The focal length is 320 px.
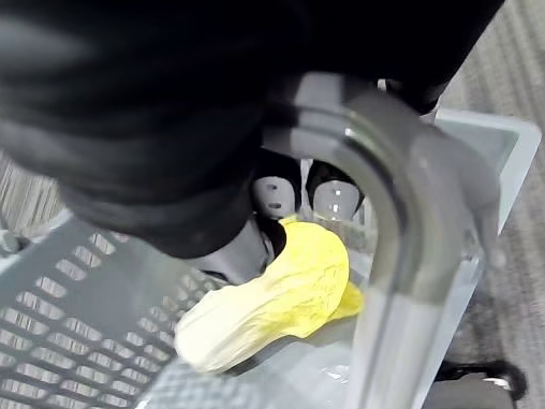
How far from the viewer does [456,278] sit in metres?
0.063

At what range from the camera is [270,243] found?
109 mm

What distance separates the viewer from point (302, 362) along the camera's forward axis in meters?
0.313

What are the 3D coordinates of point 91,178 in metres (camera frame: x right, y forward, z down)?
(-0.034, 0.062, -0.005)

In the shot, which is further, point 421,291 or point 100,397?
point 100,397

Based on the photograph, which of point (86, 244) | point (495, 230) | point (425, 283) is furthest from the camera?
point (86, 244)

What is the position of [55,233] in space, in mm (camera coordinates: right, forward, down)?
(-150, 227, 20)

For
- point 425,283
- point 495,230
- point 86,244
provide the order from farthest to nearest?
point 86,244, point 495,230, point 425,283

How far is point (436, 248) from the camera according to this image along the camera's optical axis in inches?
2.38

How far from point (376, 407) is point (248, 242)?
6.9 centimetres

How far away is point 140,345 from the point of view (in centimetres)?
31.6

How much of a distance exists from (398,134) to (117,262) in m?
0.272

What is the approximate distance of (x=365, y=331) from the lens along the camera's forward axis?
0.272 ft

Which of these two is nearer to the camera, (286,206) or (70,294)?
(286,206)

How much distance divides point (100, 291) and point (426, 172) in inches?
11.48

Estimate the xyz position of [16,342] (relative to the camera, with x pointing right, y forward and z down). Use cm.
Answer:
(-19.3, 24.1, 10.4)

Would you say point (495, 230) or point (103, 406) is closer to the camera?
point (495, 230)

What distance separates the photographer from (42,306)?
0.248 metres

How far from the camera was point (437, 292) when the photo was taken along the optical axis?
6.4 cm

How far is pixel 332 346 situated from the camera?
1.032 feet

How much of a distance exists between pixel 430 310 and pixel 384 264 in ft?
0.044

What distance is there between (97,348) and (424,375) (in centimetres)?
29.6

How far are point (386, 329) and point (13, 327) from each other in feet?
0.916
